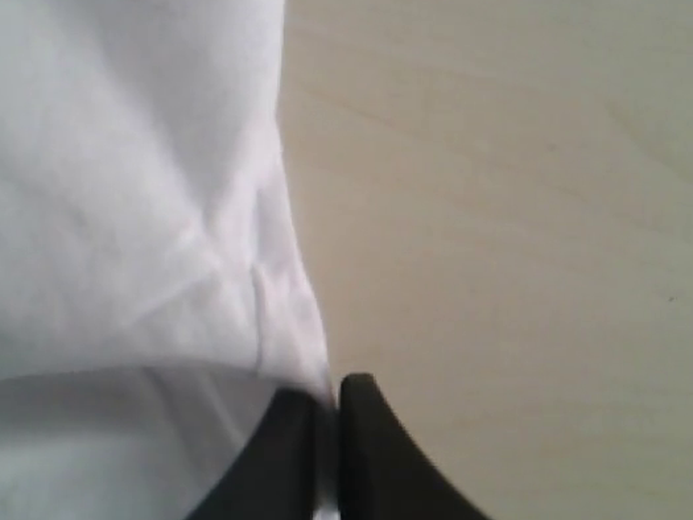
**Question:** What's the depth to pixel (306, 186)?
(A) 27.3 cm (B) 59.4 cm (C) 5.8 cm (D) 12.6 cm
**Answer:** (D) 12.6 cm

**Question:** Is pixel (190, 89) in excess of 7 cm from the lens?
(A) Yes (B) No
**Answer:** (A) Yes

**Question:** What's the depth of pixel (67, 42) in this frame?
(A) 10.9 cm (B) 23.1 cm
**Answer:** (A) 10.9 cm

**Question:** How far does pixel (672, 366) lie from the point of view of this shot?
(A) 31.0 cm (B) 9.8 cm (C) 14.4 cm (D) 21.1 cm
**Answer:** (C) 14.4 cm

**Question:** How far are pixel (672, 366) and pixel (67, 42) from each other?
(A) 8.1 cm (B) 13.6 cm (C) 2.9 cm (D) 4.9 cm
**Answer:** (B) 13.6 cm

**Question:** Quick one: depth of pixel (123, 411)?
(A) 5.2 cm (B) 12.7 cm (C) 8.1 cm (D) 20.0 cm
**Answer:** (B) 12.7 cm

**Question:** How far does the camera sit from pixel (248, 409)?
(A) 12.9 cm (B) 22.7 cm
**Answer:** (A) 12.9 cm

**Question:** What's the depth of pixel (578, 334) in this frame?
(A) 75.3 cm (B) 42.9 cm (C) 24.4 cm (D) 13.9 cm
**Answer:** (D) 13.9 cm

